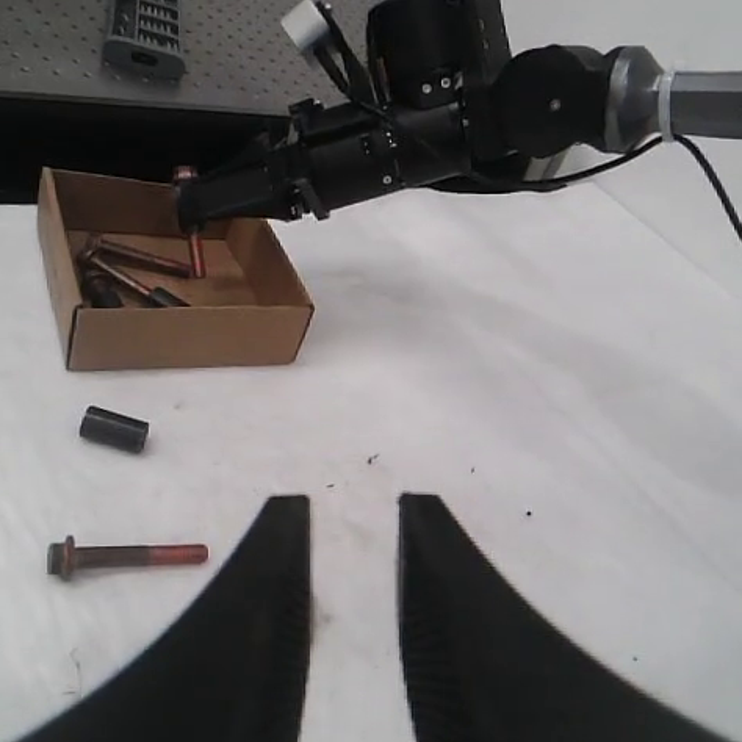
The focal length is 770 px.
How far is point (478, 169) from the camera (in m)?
0.454
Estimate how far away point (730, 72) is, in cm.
38.5
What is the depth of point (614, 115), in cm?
39.8
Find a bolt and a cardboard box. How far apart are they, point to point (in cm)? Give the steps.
Bolt: at (68, 558), depth ≈ 34.9 cm
Cardboard box: at (248, 315), depth ≈ 47.6 cm
Gap across the image ≈ 13.0 cm
Depth gap = 47.6 - 34.9 = 12.7 cm
Distance = √(gap across the image² + depth gap²) = √(13.0² + 12.7²) = 18.2 cm
